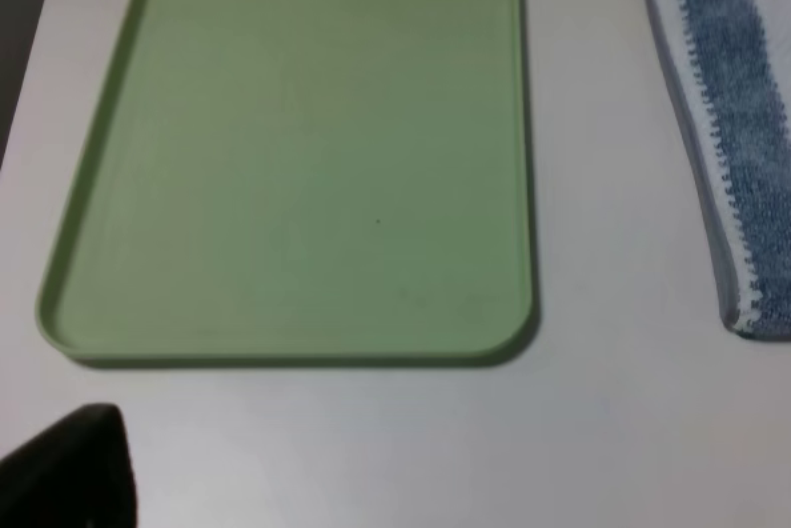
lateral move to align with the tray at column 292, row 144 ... left: 0.085 m
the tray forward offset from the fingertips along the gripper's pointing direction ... 0.365 m
